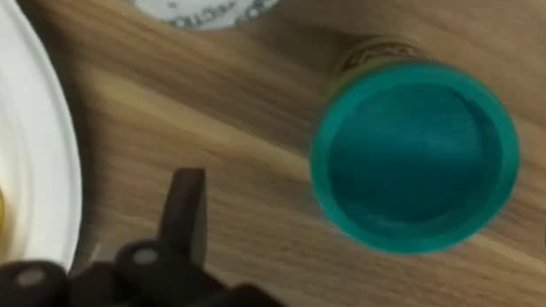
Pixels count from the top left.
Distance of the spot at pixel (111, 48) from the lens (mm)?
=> 207mm
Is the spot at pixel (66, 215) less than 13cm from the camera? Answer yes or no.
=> no
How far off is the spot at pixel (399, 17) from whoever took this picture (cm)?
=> 20.0cm
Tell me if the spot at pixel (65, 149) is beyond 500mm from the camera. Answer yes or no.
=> no
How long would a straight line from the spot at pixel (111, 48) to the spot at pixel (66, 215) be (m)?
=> 0.057m
